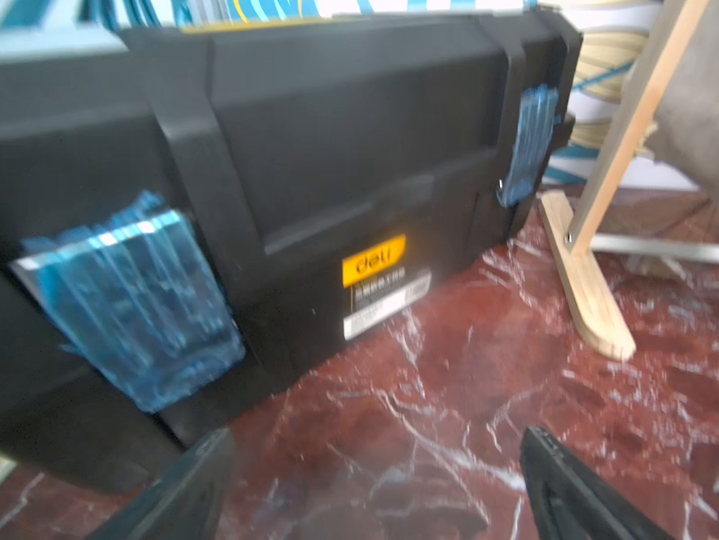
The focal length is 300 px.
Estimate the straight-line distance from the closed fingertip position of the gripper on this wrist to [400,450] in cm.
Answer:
9.8

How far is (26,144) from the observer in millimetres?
88

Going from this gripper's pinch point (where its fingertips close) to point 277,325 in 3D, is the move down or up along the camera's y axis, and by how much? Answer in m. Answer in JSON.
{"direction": "up", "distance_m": 0.022}

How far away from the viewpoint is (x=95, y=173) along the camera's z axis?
9.7cm

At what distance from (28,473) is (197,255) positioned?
18.8 centimetres

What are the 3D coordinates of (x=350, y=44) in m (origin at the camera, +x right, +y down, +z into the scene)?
(-0.004, -0.096, 0.138)

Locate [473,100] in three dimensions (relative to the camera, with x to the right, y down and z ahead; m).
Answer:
(0.068, -0.094, 0.175)

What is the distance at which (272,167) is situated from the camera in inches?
4.97

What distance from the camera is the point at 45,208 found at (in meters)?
0.095

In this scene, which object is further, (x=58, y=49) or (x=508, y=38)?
(x=508, y=38)

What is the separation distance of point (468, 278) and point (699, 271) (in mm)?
217

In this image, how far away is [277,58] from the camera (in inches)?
4.81

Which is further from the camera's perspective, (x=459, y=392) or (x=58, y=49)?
(x=459, y=392)

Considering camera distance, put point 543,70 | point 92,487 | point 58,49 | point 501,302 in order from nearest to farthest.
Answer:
1. point 58,49
2. point 92,487
3. point 543,70
4. point 501,302

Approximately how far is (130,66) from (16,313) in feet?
0.265

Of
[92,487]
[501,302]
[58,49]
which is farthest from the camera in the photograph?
[501,302]

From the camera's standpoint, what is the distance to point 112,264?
0.104m

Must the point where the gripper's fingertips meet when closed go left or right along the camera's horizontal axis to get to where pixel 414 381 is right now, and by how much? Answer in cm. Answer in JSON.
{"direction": "right", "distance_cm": 3.4}

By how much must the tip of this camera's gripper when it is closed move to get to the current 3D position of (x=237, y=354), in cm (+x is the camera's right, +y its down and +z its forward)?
(-6.3, -1.2, 5.2)

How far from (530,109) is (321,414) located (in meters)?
0.239

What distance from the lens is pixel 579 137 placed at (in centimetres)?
37.7

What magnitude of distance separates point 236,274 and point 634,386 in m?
0.255

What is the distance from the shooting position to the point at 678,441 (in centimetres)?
16.7

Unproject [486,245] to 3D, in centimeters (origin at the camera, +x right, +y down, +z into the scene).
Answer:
(12.2, -2.2, 28.2)

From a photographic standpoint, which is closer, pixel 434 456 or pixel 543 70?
pixel 434 456

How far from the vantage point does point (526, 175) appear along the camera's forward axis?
235 mm

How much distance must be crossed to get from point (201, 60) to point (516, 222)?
11.18 inches
